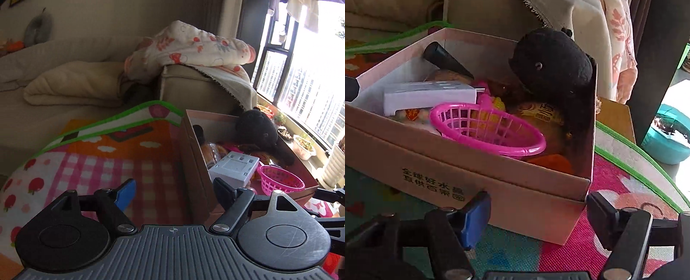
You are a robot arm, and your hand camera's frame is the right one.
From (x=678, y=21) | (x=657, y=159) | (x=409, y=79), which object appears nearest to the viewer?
(x=409, y=79)

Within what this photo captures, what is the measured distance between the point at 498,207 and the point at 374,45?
391 mm

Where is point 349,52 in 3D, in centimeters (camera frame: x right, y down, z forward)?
(-28.0, -14.1, 36.6)

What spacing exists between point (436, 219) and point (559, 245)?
12.1 cm

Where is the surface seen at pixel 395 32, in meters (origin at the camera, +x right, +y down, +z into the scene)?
(-0.325, -0.277, 0.620)

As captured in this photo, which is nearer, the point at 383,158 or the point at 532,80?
the point at 383,158

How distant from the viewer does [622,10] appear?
1.321 ft

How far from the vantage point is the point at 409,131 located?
0.137m

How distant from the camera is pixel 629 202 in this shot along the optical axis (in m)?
0.225

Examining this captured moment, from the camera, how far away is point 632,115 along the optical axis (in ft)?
3.275

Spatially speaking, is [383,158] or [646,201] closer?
[383,158]

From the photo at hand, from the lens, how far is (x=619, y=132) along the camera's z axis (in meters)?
0.322

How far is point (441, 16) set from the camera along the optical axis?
593 mm

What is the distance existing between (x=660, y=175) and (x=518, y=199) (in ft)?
0.660

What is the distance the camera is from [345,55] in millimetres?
357

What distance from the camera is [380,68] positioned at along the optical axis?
0.716ft

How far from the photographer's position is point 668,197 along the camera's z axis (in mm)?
244

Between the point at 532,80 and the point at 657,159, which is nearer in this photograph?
the point at 532,80

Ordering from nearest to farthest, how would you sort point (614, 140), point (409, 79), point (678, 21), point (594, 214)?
point (594, 214)
point (409, 79)
point (614, 140)
point (678, 21)

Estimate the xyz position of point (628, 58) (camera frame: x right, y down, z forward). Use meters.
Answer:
(0.260, -0.192, 0.578)

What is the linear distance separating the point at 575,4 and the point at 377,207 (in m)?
0.318

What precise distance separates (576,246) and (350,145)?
0.186 meters
